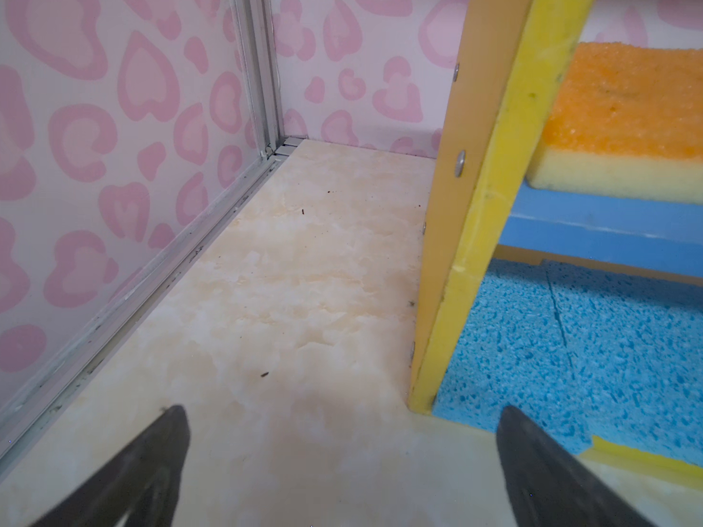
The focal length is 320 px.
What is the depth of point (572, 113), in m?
0.104
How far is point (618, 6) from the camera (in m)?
0.314
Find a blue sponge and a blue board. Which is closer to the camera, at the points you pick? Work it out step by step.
Blue sponge: pixel (673, 369), depth ≈ 18.8 cm
Blue board: pixel (632, 242), depth ≈ 9.5 cm
Depths: 9.5 < 18.8
Closer: blue board
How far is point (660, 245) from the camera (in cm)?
9.4
